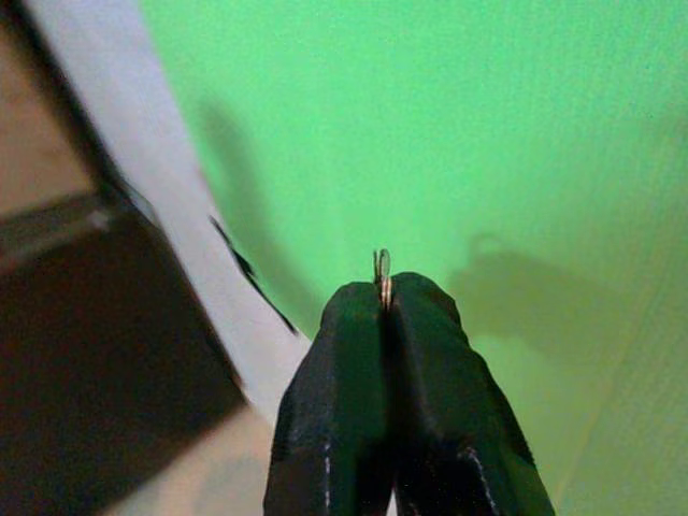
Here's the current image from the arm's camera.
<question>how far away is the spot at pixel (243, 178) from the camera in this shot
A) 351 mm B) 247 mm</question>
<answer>B) 247 mm</answer>
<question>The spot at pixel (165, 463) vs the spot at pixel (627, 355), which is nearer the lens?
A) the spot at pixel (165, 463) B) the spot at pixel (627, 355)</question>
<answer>B) the spot at pixel (627, 355)</answer>
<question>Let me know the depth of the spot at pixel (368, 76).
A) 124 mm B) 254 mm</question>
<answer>A) 124 mm</answer>
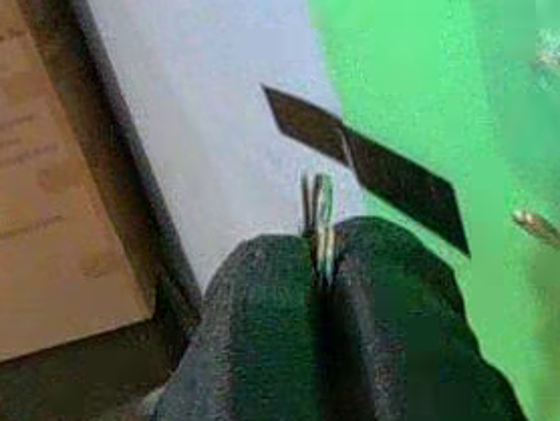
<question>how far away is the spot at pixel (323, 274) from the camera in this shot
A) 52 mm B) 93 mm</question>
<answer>B) 93 mm</answer>
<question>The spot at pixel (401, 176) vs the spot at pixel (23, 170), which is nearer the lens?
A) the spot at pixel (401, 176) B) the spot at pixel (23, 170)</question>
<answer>A) the spot at pixel (401, 176)</answer>
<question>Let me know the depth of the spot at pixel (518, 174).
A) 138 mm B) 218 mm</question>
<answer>A) 138 mm</answer>
